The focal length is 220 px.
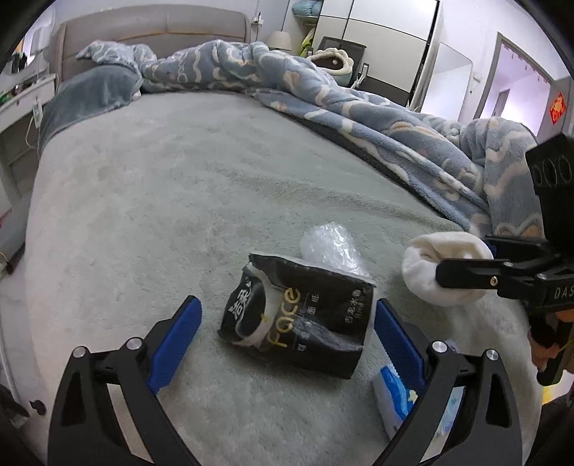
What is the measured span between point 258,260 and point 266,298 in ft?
0.070

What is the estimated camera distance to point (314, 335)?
0.092m

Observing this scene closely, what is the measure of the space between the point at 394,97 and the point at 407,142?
172.3cm

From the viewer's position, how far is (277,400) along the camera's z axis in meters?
0.092

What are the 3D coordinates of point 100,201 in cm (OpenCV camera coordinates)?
(-19.1, -3.7, 16.5)

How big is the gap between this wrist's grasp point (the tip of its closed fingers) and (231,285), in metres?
0.036

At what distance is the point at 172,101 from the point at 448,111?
2.303m

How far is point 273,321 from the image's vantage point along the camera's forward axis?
0.099 meters

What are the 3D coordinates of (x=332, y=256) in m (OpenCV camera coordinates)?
(0.029, 0.012, 0.136)

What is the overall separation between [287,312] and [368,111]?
40.1 centimetres

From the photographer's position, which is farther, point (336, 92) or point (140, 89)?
point (140, 89)

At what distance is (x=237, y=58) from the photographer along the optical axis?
52.1 cm

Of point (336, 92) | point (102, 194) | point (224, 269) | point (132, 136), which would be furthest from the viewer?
point (336, 92)

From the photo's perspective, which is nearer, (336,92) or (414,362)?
(414,362)

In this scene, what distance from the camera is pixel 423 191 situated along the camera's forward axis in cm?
28.0

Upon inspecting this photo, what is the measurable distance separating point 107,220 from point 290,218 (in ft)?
0.563

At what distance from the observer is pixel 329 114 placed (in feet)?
1.237

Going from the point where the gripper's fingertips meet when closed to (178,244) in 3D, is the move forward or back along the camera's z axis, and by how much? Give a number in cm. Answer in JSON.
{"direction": "forward", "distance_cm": 2.1}

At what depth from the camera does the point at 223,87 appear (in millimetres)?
625

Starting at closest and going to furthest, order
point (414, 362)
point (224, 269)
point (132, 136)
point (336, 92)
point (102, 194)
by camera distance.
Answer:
point (414, 362) < point (224, 269) < point (102, 194) < point (132, 136) < point (336, 92)

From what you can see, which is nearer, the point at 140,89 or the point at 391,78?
the point at 140,89

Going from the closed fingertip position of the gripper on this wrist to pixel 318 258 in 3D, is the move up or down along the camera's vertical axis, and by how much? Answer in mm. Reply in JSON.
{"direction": "up", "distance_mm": 21}

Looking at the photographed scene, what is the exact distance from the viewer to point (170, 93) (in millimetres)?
574

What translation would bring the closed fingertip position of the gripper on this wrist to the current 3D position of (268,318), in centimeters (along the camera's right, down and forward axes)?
(-0.8, 0.4, -3.1)

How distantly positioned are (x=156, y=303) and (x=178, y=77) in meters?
0.796

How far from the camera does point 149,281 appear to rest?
125 mm

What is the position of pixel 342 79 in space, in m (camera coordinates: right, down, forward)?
(0.451, -1.259, 1.385)
